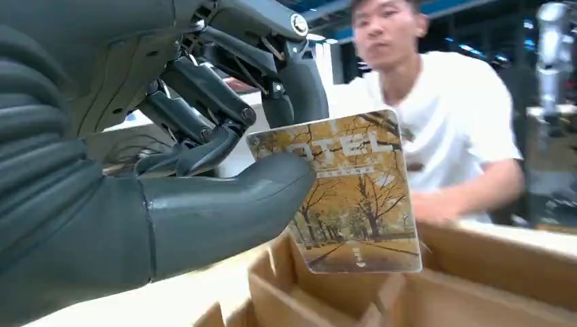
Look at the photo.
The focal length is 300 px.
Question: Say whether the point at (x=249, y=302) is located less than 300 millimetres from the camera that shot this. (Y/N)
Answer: Y

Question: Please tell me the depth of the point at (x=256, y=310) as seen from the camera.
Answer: around 221 millimetres

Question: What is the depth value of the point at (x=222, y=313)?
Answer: around 212 millimetres

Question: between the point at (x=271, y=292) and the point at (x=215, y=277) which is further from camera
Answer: the point at (x=215, y=277)

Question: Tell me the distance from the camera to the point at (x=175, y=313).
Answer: around 357 millimetres

